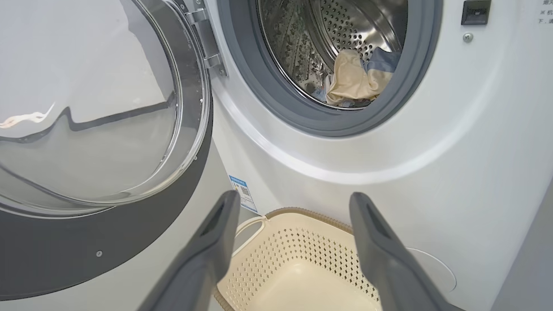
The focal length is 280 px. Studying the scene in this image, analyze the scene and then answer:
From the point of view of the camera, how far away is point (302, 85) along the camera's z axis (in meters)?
0.514

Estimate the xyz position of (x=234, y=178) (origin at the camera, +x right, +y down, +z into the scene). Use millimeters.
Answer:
(-100, 58, 683)

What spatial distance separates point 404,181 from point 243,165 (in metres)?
0.355

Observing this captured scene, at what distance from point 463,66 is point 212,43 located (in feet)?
1.213

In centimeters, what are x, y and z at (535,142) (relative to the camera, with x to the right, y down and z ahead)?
(23.4, -1.2, 23.5)

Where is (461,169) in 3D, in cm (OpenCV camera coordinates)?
(20.4, 1.6, 29.5)

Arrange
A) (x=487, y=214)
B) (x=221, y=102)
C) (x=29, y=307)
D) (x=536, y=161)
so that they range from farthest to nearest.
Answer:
1. (x=29, y=307)
2. (x=221, y=102)
3. (x=487, y=214)
4. (x=536, y=161)

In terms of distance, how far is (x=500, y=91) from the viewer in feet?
0.767

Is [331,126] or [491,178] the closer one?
[491,178]

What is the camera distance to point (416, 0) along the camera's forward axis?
0.251 m

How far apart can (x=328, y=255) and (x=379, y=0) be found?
53.6 cm

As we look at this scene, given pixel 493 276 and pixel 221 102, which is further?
pixel 221 102

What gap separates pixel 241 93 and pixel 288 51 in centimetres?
16.1

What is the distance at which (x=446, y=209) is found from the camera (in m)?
0.334

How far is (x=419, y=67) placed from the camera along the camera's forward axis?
28.1 centimetres

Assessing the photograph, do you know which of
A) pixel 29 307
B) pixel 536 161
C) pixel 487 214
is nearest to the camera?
pixel 536 161

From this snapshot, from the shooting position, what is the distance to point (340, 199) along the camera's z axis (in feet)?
1.485

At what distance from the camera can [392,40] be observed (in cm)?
59.1

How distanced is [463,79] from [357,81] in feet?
0.667

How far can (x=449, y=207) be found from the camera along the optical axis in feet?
1.080

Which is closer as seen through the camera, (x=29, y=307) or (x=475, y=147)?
(x=475, y=147)

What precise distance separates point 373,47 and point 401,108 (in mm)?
347

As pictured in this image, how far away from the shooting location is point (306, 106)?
0.468m
